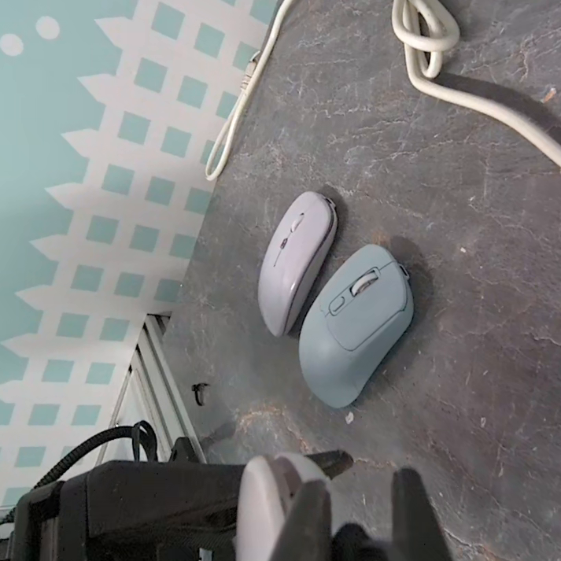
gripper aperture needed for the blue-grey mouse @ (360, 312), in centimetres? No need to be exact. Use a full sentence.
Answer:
Edge to edge, the blue-grey mouse @ (360, 312) spans 6 cm.
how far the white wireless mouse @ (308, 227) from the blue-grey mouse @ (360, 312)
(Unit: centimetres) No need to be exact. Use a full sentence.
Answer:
Taking depth into account, the white wireless mouse @ (308, 227) and the blue-grey mouse @ (360, 312) are 10 cm apart.
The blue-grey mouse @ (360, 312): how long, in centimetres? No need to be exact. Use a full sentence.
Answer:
The overall length of the blue-grey mouse @ (360, 312) works out to 10 cm.
